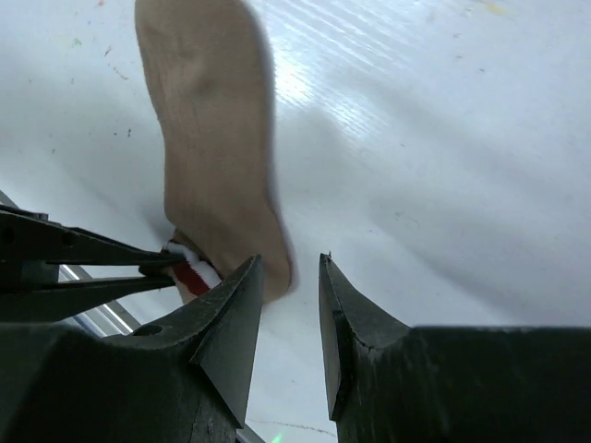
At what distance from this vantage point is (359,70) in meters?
0.162

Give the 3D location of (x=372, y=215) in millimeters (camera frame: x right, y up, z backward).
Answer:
(35, 2, -184)

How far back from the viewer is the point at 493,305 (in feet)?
0.557

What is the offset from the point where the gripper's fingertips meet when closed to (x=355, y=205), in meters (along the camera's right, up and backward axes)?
(0.032, 0.026, -0.037)

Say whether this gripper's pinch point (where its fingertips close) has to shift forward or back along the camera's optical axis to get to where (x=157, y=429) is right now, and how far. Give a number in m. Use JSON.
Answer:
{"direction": "back", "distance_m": 0.091}

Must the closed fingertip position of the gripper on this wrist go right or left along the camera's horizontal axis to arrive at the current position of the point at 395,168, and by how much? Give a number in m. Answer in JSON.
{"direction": "right", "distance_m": 0.049}

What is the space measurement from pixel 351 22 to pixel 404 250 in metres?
0.108

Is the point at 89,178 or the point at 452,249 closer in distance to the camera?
the point at 452,249

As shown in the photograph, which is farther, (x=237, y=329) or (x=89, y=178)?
(x=89, y=178)

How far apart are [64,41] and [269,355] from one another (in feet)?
0.875

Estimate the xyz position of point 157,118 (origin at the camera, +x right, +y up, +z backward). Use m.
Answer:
(-0.094, 0.065, -0.234)

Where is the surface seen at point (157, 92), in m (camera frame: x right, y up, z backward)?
(-0.091, 0.079, -0.225)

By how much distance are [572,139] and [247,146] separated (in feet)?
0.494

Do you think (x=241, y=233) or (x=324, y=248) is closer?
(x=324, y=248)

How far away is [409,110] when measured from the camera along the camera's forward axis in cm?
15.7

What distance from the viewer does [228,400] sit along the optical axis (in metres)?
0.092

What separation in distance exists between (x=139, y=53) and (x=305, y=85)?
116 mm

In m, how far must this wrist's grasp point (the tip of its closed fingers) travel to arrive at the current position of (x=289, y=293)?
0.088

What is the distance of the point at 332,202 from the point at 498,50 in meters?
0.098

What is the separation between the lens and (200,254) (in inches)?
9.93

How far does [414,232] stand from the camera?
17.6 centimetres

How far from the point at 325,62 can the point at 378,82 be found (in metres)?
0.027

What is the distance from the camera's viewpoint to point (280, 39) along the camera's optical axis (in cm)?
17.4

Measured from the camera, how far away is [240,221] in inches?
9.02

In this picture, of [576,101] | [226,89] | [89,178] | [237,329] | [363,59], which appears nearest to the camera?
[237,329]

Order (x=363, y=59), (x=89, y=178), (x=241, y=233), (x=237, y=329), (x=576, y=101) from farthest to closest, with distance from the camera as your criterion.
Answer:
(x=89, y=178), (x=241, y=233), (x=363, y=59), (x=576, y=101), (x=237, y=329)

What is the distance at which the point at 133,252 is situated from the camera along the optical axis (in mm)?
217
